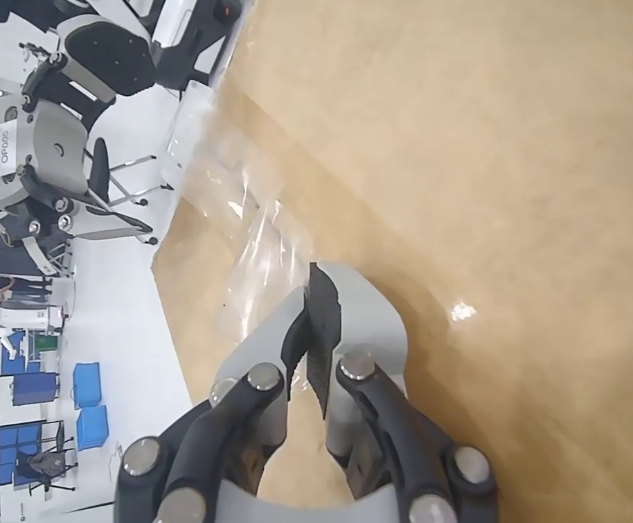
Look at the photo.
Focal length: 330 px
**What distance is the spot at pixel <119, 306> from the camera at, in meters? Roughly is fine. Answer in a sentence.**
Measured from the camera, the spot at pixel <119, 306> is 2.79 m away.

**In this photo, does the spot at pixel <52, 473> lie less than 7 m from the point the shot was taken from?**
yes

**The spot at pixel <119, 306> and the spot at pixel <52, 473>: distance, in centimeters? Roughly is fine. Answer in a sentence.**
The straight-line distance between the spot at pixel <119, 306> and the spot at pixel <52, 473> is 298 cm.

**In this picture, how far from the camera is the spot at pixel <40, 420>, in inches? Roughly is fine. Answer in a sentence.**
The camera sees the spot at pixel <40, 420> at a depth of 162 in.

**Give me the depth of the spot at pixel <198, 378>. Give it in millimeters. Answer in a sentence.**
The spot at pixel <198, 378> has a depth from the camera of 202 mm.

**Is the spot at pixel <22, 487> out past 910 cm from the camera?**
no

